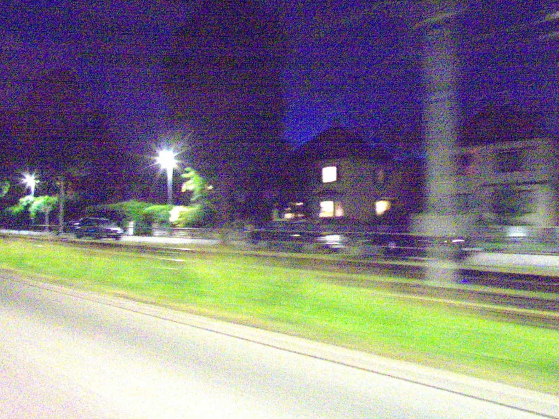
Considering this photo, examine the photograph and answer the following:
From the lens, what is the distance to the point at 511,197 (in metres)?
23.9

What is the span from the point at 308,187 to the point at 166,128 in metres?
18.9

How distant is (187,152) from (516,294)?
60.6 feet

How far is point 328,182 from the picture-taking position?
41.7m

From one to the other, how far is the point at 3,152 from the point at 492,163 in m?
48.8

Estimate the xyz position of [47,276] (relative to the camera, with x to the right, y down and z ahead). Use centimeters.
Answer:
(-573, 162, 1146)

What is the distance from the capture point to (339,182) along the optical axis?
124 feet

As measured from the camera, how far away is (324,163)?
1515 inches

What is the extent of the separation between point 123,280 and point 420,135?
42.2 metres

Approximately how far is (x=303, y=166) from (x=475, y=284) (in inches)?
1054

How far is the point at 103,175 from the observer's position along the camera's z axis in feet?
245

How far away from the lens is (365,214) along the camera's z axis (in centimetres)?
3882

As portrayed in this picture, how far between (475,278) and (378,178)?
29575 millimetres

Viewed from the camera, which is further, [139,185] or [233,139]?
[139,185]

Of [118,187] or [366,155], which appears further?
[118,187]

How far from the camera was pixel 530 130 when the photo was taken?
2840 cm

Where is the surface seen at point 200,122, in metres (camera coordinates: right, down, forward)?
(-4.14, -4.46, 23.98)

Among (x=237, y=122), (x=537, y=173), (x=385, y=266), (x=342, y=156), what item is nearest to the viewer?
(x=385, y=266)

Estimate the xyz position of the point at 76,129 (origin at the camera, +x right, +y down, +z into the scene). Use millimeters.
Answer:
(-15749, -6080, 35803)

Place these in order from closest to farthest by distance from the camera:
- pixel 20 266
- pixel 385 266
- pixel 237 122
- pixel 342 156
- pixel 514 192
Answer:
1. pixel 20 266
2. pixel 385 266
3. pixel 237 122
4. pixel 514 192
5. pixel 342 156

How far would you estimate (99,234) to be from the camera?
29.4 meters

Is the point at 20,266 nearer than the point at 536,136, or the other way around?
the point at 20,266

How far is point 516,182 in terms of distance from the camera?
92.3 feet
